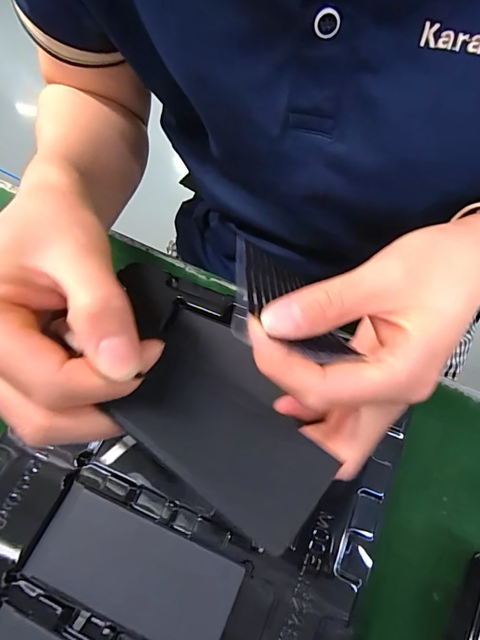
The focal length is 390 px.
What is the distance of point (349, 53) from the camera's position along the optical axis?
0.612ft

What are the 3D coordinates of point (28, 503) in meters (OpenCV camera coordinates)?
(-0.115, 0.103, 0.229)

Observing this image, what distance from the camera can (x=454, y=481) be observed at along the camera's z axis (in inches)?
8.74

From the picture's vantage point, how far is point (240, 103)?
0.223 m

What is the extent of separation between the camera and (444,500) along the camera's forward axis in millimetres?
218

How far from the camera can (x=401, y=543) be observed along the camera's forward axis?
8.41 inches

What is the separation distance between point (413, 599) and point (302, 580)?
0.213ft

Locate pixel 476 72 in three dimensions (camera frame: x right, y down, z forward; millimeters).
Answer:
(110, -113, 171)

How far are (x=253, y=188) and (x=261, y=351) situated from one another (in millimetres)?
171

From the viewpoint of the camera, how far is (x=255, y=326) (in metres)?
0.159

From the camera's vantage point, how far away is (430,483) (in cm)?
22.5

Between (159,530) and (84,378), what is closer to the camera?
(84,378)

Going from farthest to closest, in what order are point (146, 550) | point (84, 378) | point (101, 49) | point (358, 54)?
point (101, 49) → point (146, 550) → point (358, 54) → point (84, 378)

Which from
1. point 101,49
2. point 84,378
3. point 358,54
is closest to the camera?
point 84,378

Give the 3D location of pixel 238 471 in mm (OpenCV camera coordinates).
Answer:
(1, 62, 158)

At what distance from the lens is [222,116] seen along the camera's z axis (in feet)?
0.785

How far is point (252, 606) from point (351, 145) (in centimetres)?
25.1

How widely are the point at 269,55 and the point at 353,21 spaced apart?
1.69 inches

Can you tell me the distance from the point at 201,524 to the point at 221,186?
0.244 metres

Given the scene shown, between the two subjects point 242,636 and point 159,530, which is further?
point 159,530

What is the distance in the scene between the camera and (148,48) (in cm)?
24.8

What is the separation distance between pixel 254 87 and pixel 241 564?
0.833 feet

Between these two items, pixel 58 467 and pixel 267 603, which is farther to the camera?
pixel 58 467
